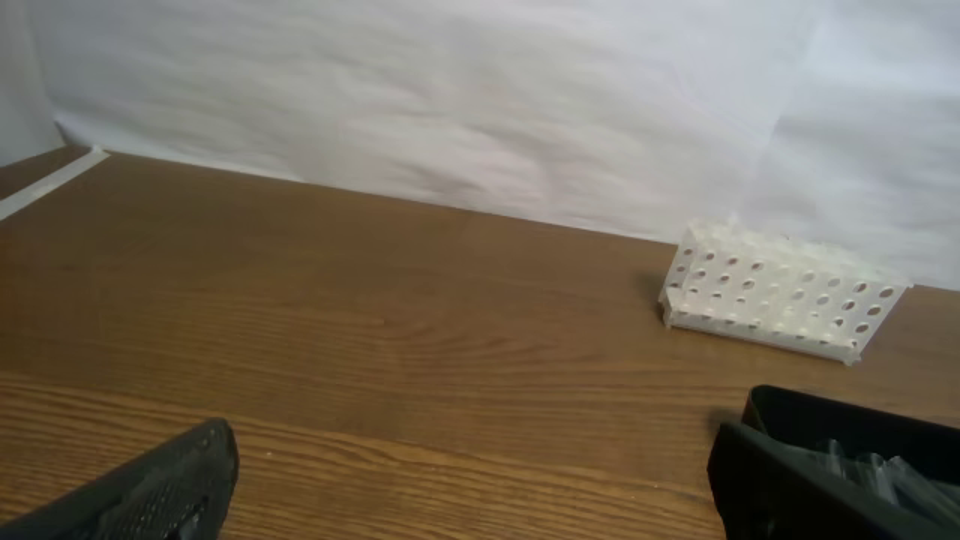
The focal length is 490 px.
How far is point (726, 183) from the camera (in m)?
0.590
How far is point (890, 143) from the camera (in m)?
0.553
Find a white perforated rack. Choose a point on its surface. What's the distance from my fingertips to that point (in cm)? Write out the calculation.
Where the fingertips would meet: at (470, 451), depth ~ 9.6 cm
White perforated rack: at (777, 291), depth ~ 45.1 cm
Ahead = object depth - fingertip depth = 45.1 - 9.6 = 35.5 cm
Right of the fingertips ~ 28.8 cm
Down from the fingertips ~ -1.7 cm
Distance = sqrt(ahead**2 + right**2 + down**2) = sqrt(35.5**2 + 28.8**2 + (-1.7)**2) = 45.7 cm
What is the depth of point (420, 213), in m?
0.608
